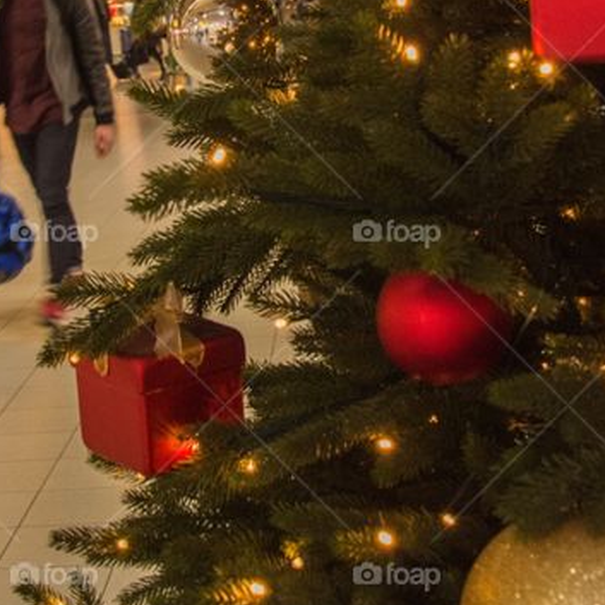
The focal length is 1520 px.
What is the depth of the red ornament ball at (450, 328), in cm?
123.6
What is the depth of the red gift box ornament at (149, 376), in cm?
158.9
